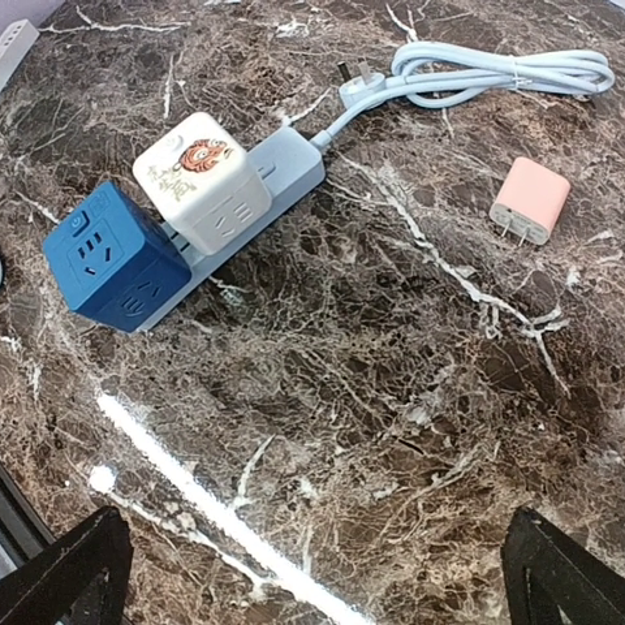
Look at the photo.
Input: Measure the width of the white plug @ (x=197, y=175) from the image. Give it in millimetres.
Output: around 56 mm
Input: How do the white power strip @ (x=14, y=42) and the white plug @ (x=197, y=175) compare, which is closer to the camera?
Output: the white plug
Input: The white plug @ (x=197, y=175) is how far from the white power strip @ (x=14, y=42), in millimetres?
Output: around 475 mm
